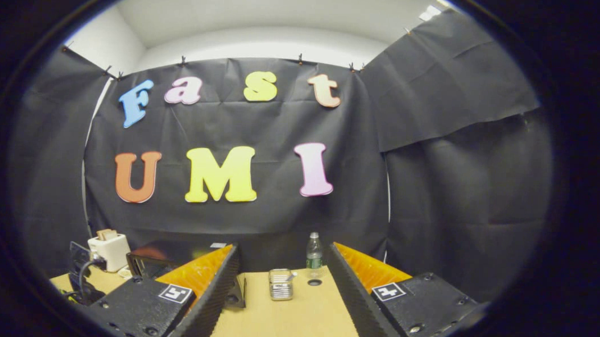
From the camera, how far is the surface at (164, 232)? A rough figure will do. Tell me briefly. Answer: Somewhere near 67 centimetres.
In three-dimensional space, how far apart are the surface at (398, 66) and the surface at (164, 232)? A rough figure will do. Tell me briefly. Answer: Roughly 167 centimetres in a straight line.
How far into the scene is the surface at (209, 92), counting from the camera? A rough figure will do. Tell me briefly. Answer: It's 90 centimetres away.
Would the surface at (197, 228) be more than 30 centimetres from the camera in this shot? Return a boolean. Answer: true
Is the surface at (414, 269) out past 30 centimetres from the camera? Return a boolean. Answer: true
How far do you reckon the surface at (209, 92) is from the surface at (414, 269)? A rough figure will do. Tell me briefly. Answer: Somewhere around 163 centimetres.
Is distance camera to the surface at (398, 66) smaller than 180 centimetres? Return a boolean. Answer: true
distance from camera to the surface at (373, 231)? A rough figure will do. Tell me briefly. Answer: Maybe 98 centimetres.
